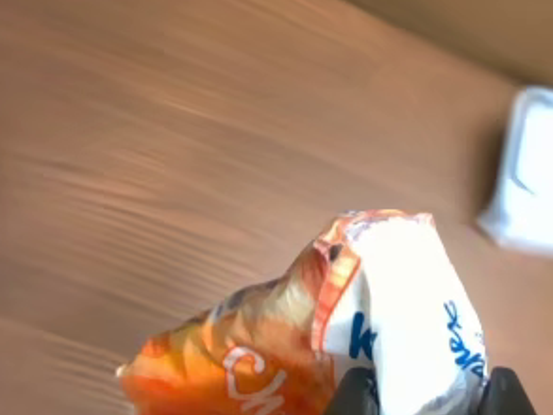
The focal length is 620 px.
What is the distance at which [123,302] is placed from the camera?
1.672 feet

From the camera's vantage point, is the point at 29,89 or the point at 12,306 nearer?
the point at 12,306

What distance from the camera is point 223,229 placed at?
53.3 cm

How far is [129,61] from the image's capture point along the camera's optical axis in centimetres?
56.1

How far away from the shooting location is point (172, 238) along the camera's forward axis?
0.526 m

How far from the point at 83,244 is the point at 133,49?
0.569 ft

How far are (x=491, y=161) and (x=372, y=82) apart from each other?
141mm

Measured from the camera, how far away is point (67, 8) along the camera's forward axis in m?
0.567

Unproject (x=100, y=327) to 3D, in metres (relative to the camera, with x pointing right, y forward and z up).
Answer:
(-0.128, 0.503, -0.090)

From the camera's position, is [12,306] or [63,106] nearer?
[12,306]

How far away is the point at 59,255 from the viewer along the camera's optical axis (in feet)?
1.685

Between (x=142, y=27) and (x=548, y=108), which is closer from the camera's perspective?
(x=548, y=108)

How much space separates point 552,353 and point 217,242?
1.048 feet

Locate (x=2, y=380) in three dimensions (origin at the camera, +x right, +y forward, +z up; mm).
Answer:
(-189, 487, -122)

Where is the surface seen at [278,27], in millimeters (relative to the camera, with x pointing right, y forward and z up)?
(4, 588, 171)

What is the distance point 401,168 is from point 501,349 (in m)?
0.191

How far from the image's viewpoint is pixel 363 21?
60.2cm

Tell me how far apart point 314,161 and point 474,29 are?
0.206m

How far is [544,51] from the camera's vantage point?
21.71 inches

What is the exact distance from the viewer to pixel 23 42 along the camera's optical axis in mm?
555
